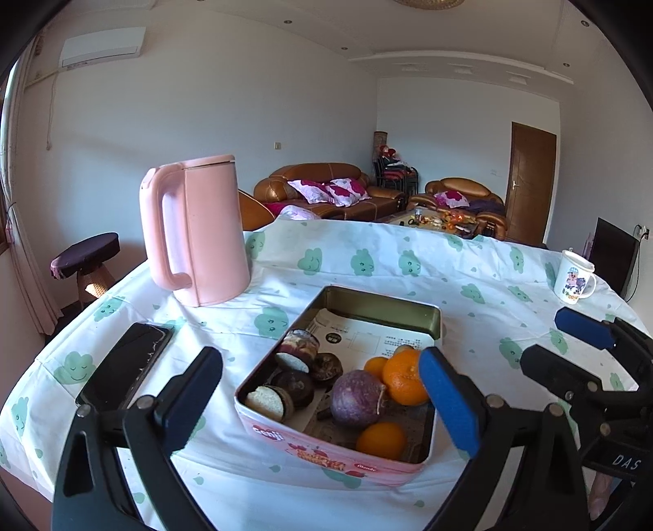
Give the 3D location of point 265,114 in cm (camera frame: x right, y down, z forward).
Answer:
(-62.8, -190.6, 237.5)

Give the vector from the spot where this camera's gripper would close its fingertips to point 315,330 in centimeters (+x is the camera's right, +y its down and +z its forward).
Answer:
(-0.5, 2.7, 17.0)

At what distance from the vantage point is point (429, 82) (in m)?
3.156

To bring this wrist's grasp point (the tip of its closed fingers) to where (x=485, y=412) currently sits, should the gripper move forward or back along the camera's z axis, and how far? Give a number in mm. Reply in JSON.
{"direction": "back", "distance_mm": 71}

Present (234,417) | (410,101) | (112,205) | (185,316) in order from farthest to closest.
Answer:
(410,101), (112,205), (185,316), (234,417)

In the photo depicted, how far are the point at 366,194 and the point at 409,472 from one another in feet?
11.303

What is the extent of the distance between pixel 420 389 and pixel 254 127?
2931 mm

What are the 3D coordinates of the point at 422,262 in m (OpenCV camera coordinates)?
(0.200, -0.034, 0.457)

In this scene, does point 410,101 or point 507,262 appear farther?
point 410,101

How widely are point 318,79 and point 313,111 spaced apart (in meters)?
0.560

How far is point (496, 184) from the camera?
3241mm

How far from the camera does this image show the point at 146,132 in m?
1.506

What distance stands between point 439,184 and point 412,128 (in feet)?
4.170

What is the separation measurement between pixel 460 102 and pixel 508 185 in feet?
5.482

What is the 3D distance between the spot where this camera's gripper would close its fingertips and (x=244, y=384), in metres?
0.087

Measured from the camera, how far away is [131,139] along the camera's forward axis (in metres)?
1.420

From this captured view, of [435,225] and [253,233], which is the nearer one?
[253,233]

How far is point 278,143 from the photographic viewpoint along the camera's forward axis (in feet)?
8.785

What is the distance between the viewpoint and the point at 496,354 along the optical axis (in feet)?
0.823

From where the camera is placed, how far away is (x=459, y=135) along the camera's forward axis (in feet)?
10.829

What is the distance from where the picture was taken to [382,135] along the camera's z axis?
4137 millimetres

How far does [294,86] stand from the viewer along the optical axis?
250.8cm

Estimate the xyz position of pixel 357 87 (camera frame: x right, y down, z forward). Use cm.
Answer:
(66.8, -336.6, 338.4)

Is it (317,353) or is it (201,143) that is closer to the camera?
(317,353)

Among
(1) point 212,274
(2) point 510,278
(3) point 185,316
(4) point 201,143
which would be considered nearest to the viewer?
(3) point 185,316

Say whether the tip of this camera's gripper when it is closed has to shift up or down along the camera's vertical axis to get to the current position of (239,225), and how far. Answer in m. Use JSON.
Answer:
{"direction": "up", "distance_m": 0.119}

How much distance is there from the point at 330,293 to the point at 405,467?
23.4 cm
